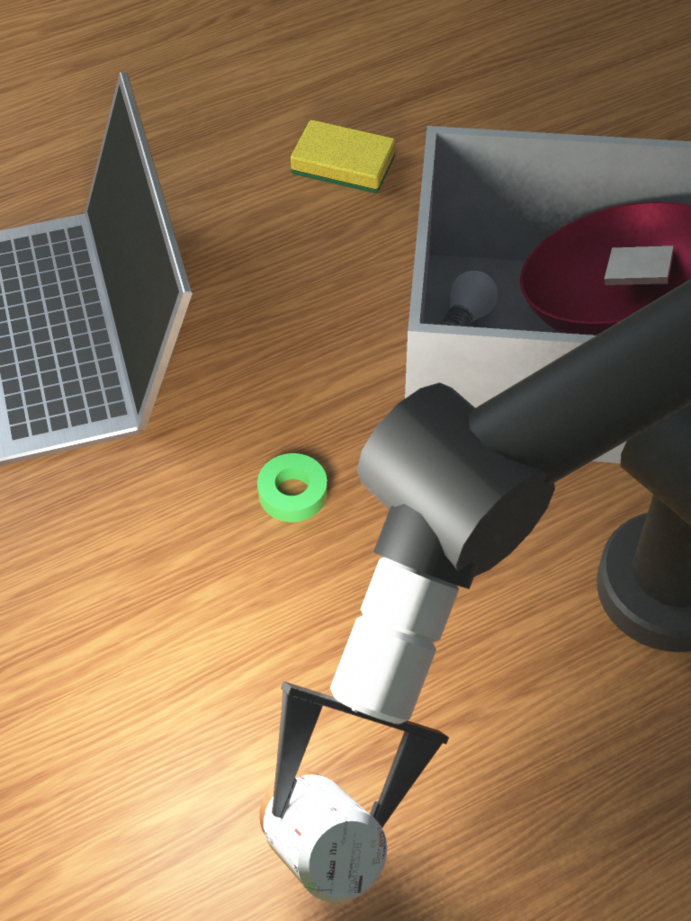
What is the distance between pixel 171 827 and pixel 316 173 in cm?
74.7

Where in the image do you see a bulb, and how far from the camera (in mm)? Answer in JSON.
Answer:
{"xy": [471, 299], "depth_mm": 1378}

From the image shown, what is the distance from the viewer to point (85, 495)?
1.298 metres

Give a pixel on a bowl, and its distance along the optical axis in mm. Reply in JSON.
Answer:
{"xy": [584, 261], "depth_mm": 1380}

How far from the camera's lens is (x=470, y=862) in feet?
3.589

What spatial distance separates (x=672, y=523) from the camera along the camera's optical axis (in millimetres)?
1098

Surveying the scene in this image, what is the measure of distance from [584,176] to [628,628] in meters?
0.452

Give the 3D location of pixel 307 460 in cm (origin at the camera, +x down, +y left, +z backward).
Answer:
(0.0, 3.6, -129.6)

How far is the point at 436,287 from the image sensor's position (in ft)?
4.727

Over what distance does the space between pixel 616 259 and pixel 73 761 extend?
0.690 m

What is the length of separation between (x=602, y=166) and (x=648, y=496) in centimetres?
32.4

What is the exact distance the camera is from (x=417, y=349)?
120.7 centimetres

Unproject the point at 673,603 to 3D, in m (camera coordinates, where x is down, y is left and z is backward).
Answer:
(0.121, -0.279, -1.181)

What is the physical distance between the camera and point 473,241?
144.5cm

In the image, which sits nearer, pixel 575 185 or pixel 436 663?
pixel 436 663

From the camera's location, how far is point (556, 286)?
1.363 metres

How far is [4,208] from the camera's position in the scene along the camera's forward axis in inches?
59.73

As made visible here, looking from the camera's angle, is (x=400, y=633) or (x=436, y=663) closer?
(x=400, y=633)

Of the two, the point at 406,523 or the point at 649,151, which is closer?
the point at 406,523
